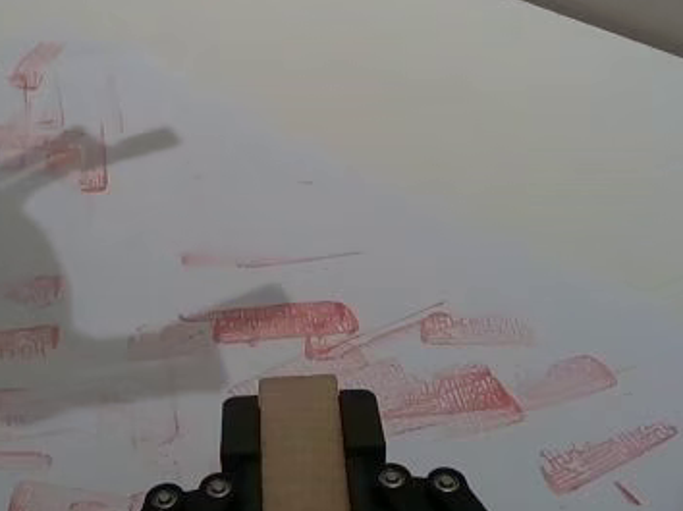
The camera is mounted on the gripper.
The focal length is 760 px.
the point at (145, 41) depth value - 0.29 meters
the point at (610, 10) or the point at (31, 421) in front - the point at (31, 421)
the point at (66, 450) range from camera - 0.19 meters
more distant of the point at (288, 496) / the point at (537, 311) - the point at (537, 311)
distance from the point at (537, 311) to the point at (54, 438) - 0.14 meters
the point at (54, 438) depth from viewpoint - 0.19 meters
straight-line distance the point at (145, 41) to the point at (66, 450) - 0.16 meters
